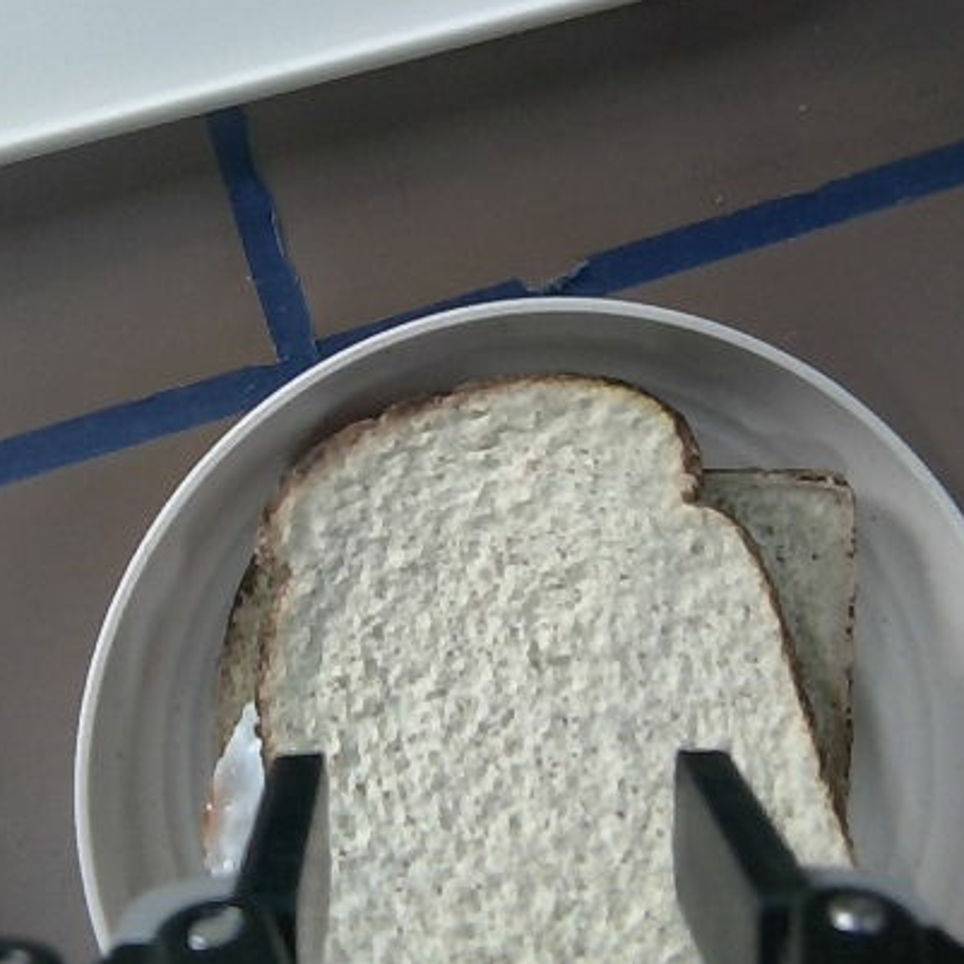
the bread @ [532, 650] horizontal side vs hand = Right.
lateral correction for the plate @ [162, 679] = Left.
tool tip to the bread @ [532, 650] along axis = 5.4 cm.
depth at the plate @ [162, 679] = 23.5 cm.
